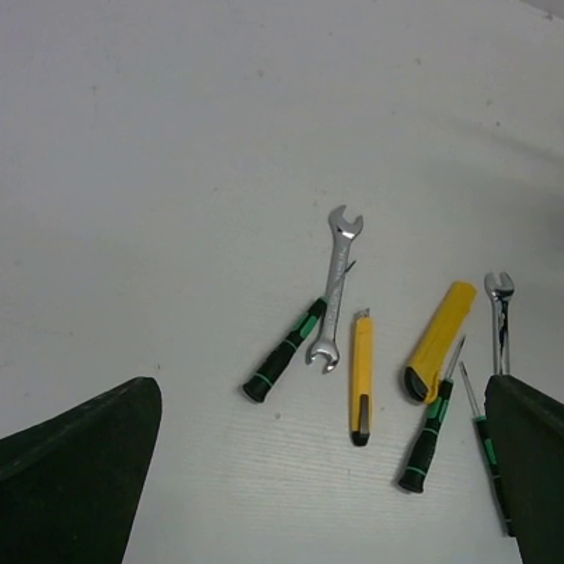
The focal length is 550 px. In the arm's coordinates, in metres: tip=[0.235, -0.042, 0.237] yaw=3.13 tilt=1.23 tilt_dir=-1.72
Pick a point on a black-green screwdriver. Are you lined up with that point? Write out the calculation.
Black-green screwdriver: pixel (278, 359)
Where the gripper would land if lowered straight down: (208, 459)
Error right in the picture ≈ 0.044 m
Error up in the picture ≈ 0.072 m
Picture right, in the arm's axes = (cos(yaw), sin(yaw)) = (cos(3.13), sin(3.13)) = (-1.000, 0.012)
Picture up, in the arm's axes = (-sin(yaw), cos(yaw)) = (-0.012, -1.000)
Move = error right × picture right + error up × picture up = 0.044 × (-1.000, 0.012) + 0.072 × (-0.012, -1.000) = (-0.045, -0.071) m
Target = tip + move = (0.235, -0.042) + (-0.045, -0.071) = (0.190, -0.113) m
Length of the move = √((-0.045)² + (-0.071)²) = 0.084 m
Lined up (within 0.02 m)? 0.084 ≥ 0.02, so no
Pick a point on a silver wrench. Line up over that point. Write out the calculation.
Silver wrench: pixel (344, 230)
Where the gripper would land if lowered straight down: (208, 459)
Error right in the picture ≈ 0.099 m
Error up in the picture ≈ 0.190 m
Picture right, in the arm's axes = (cos(yaw), sin(yaw)) = (cos(3.13), sin(3.13)) = (-1.000, 0.012)
Picture up, in the arm's axes = (-sin(yaw), cos(yaw)) = (-0.012, -1.000)
Move = error right × picture right + error up × picture up = 0.099 × (-1.000, 0.012) + 0.190 × (-0.012, -1.000) = (-0.101, -0.189) m
Target = tip + move = (0.235, -0.042) + (-0.101, -0.189) = (0.134, -0.231) m
Length of the move = √((-0.101)² + (-0.189)²) = 0.214 m
Lined up before the move (within 0.02 m)? 0.214 ≥ 0.02, so no
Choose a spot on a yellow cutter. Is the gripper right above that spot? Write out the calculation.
Yellow cutter: pixel (421, 373)
Where the gripper would land if lowered straight down: (208, 459)
Error right in the picture ≈ 0.160 m
Error up in the picture ≈ 0.070 m
Picture right, in the arm's axes = (cos(yaw), sin(yaw)) = (cos(3.13), sin(3.13)) = (-1.000, 0.012)
Picture up, in the arm's axes = (-sin(yaw), cos(yaw)) = (-0.012, -1.000)
Move = error right × picture right + error up × picture up = 0.160 × (-1.000, 0.012) + 0.070 × (-0.012, -1.000) = (-0.161, -0.068) m
Target = tip + move = (0.235, -0.042) + (-0.161, -0.068) = (0.074, -0.110) m
Length of the move = √((-0.161)² + (-0.068)²) = 0.175 m
Lined up (within 0.02 m)? 0.175 ≥ 0.02, so no
